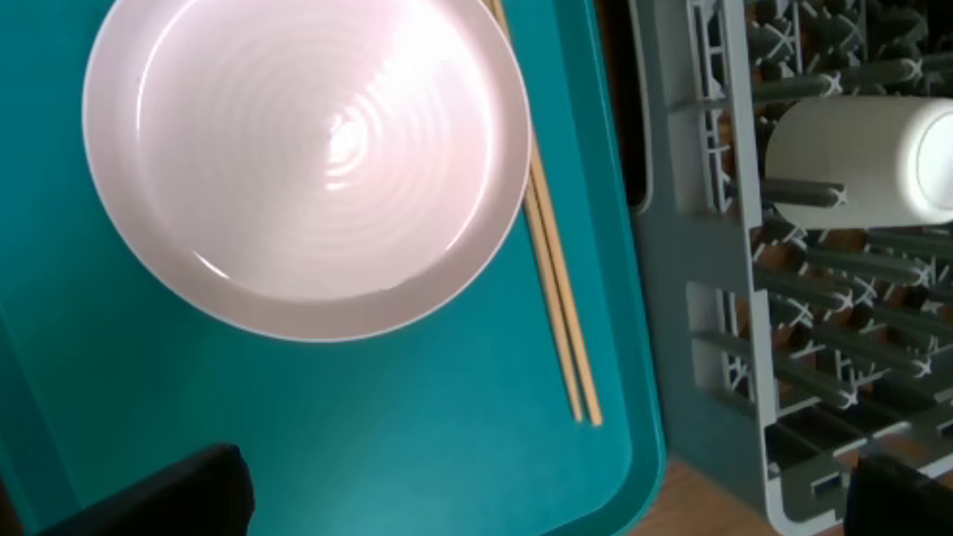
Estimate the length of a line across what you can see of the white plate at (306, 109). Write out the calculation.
Real size ≈ 18.6 cm
Opposite edges: (84, 126), (528, 126)
Apparent size = 528 − 84 = 444 px
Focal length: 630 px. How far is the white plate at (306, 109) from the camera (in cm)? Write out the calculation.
Distance from the camera = focal length × real size ÷ apparent size = 630 × 18.6 ÷ 444 = 26.4 cm
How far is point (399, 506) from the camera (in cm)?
33.4
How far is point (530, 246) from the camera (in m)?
0.340
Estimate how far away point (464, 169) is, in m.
0.316
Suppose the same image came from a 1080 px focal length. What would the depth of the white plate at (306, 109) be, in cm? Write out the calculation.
Distance from the camera = focal length × real size ÷ apparent size = 1080 × 18.6 ÷ 444 = 45.2 cm
